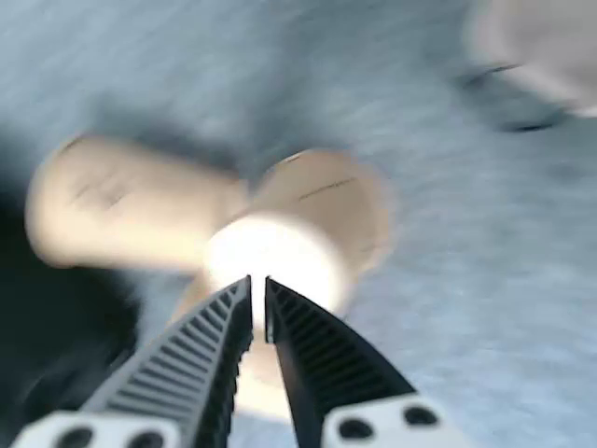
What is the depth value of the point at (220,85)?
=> 23.6 centimetres
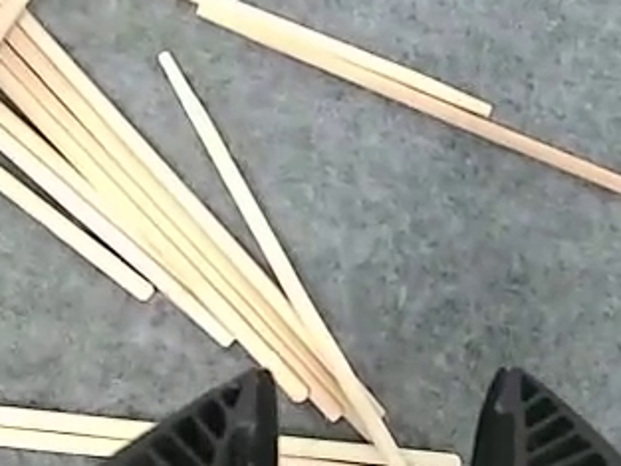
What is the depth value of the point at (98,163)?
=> 27.9 centimetres
